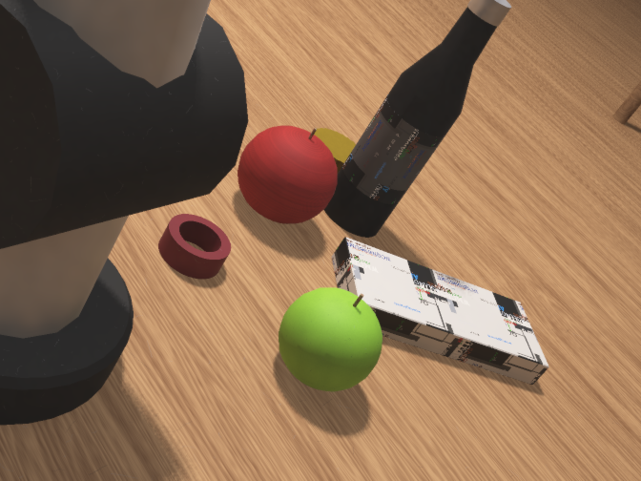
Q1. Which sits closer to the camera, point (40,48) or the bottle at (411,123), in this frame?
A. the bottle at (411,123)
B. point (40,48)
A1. B

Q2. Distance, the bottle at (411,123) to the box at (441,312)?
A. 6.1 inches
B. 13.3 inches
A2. A

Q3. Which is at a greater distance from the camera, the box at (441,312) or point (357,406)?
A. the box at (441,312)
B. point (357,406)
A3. A

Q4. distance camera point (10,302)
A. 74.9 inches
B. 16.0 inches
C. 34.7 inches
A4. B

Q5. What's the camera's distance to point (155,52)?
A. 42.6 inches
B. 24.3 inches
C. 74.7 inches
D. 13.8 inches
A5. D

